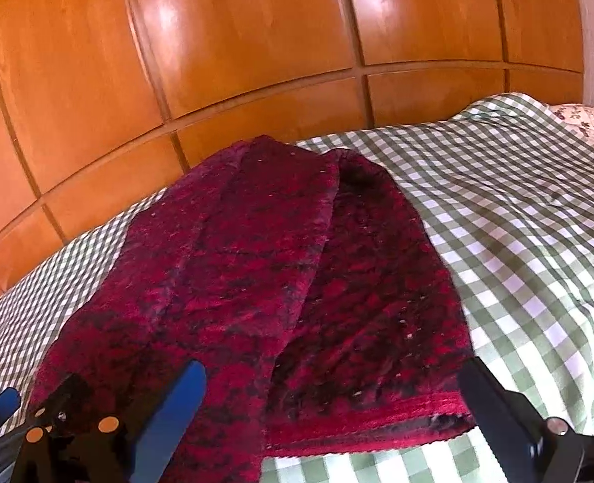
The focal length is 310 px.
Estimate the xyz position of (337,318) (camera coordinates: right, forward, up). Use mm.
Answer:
(28, 210, -54)

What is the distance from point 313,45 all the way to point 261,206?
0.41 metres

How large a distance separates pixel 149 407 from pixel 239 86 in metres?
0.62

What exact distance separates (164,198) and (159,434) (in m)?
0.41

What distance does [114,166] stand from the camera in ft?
2.00

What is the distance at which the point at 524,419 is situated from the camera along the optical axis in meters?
0.05

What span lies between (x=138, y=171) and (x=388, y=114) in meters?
0.57

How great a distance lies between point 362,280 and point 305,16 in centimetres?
55.2

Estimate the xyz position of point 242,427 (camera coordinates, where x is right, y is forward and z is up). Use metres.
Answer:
(-0.032, 0.144, -0.099)

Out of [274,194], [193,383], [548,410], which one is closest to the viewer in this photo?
[193,383]

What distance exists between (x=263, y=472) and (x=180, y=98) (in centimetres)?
64.0

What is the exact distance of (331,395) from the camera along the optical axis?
0.16m

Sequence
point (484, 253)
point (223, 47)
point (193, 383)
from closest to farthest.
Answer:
1. point (193, 383)
2. point (484, 253)
3. point (223, 47)

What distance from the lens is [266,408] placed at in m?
0.16

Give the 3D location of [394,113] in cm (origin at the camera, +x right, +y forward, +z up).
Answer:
(21.4, 63.9, 29.7)

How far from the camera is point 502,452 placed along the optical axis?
0.06 m

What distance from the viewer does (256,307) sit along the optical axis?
0.22 meters

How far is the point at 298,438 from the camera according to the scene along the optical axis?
0.488 feet

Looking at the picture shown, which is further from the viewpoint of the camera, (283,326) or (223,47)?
(223,47)

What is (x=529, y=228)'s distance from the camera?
24.8 centimetres

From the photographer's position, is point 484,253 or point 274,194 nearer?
point 484,253

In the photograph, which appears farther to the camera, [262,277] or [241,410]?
[262,277]

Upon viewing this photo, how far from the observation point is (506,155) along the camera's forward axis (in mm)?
408
